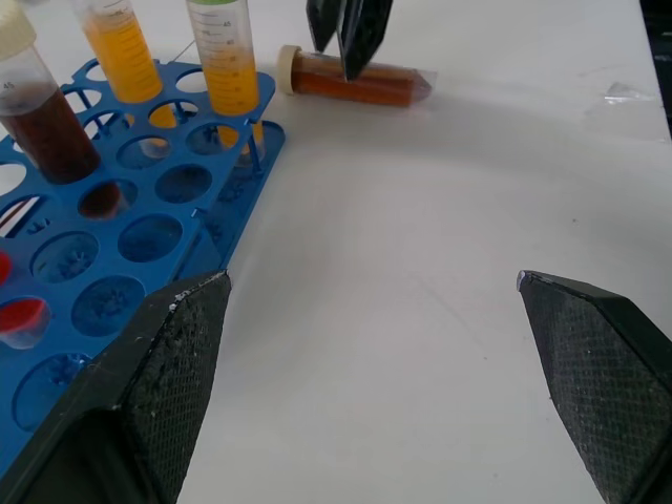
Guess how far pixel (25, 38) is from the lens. Estimated at 17.1 centimetres.
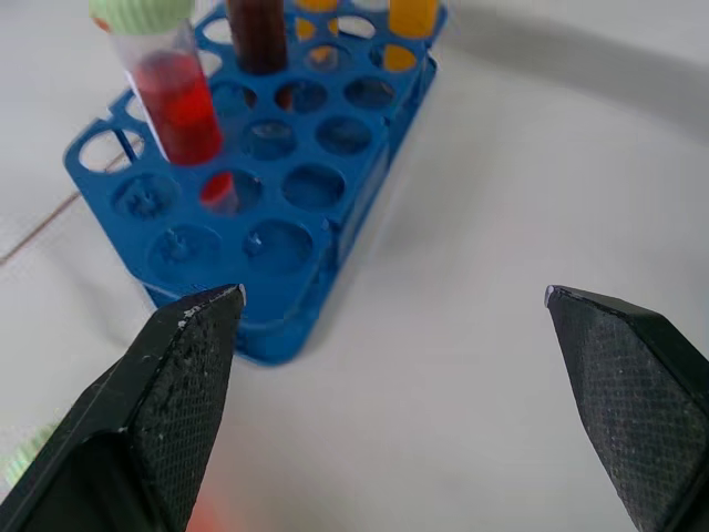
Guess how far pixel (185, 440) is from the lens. Estimated at 6.8 centimetres.
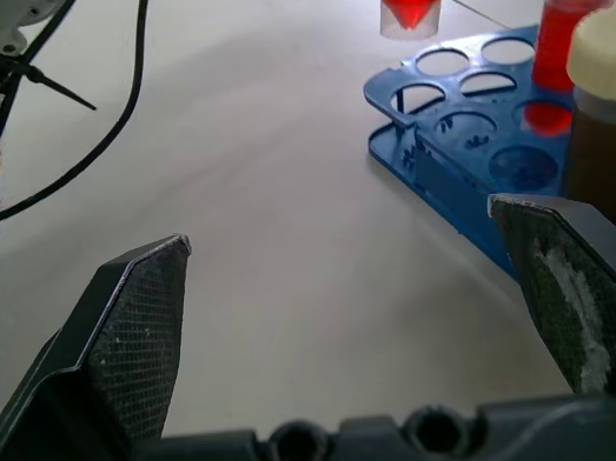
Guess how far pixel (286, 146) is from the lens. Estimated at 29.6 centimetres.
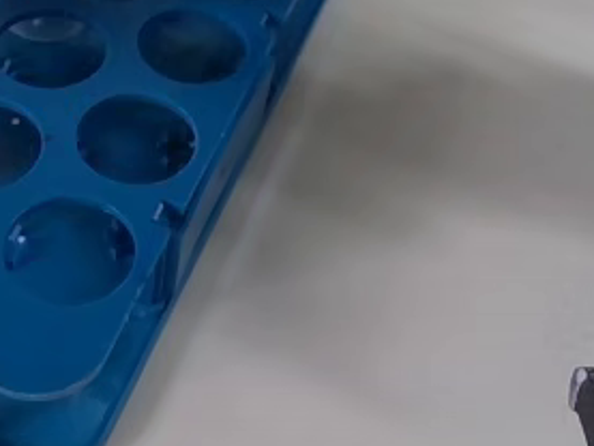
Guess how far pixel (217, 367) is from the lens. Estimated at 21.8 centimetres.
